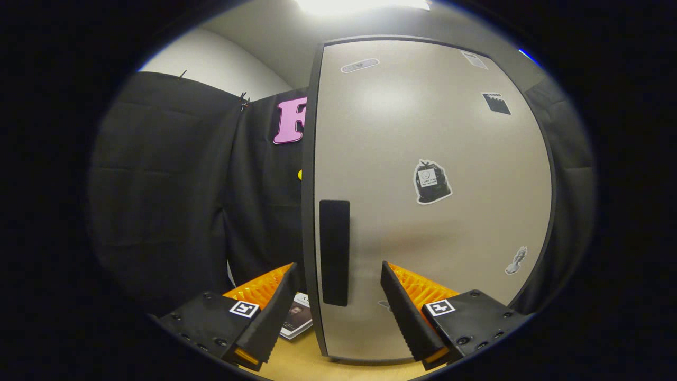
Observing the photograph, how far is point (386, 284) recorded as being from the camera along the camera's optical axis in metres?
0.129

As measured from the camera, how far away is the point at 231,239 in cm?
62.3

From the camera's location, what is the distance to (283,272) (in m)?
0.125

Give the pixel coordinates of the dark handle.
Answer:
[334,252]

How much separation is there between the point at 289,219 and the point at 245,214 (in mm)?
203

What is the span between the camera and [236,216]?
0.622 m

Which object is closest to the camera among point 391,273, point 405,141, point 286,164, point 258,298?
point 258,298

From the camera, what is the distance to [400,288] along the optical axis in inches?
3.96

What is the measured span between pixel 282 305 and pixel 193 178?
698mm

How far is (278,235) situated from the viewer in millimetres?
606

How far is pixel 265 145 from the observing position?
59.3cm

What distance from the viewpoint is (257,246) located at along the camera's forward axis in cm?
61.9

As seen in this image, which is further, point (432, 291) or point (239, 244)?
point (239, 244)

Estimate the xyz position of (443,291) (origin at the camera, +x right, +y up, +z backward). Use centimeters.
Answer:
(7.2, -7.7, -8.3)

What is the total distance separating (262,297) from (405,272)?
0.372 feet

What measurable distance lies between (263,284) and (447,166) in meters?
0.210

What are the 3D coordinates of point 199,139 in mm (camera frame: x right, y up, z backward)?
(-589, 260, -499)

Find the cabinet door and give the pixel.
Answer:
(428, 211)

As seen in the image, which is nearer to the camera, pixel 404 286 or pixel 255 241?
pixel 404 286
